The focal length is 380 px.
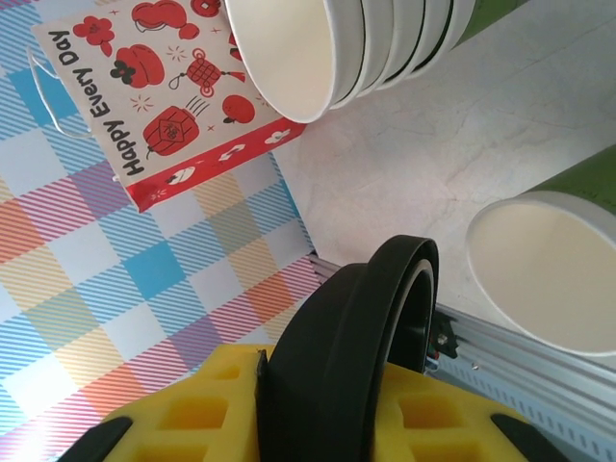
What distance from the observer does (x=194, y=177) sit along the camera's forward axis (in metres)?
0.50

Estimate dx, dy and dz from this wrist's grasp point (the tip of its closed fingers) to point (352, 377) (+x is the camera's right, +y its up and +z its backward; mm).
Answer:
(7, 10, 29)

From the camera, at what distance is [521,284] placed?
22.1 centimetres

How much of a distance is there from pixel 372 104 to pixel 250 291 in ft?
1.67

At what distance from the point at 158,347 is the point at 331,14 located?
2.425 ft

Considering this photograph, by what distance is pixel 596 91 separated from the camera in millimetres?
223

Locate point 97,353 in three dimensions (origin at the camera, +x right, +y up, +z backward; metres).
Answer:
(-0.382, -0.225, -0.696)

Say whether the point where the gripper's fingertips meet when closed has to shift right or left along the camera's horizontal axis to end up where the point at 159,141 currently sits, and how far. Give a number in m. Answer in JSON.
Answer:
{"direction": "left", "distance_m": 0.160}

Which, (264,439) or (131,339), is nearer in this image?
(264,439)

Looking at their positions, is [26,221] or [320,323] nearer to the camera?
[320,323]

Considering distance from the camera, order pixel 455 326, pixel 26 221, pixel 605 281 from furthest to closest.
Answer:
1. pixel 26 221
2. pixel 455 326
3. pixel 605 281

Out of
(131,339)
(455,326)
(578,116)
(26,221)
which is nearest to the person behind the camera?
(578,116)

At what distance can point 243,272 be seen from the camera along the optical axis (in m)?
0.79

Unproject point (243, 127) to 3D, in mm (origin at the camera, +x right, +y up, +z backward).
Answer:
(-72, 124, -449)

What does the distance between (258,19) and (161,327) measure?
669 mm

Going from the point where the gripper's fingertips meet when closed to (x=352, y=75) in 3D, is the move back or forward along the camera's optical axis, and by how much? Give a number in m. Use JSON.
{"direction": "forward", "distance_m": 0.056}

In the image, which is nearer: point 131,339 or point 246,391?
point 246,391

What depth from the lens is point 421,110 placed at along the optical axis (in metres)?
0.35

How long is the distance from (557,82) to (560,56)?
1.6cm

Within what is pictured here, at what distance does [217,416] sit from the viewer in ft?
0.23

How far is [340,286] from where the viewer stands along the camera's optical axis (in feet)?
0.29

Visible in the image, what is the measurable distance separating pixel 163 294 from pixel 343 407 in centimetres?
72.8

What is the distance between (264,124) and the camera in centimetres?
45.9

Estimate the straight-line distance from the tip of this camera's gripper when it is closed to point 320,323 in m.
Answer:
0.02

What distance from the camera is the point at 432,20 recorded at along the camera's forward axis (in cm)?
15.3

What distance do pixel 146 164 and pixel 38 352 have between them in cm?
48.5

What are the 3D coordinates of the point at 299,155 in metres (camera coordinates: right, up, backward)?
(-0.006, 0.127, -0.627)
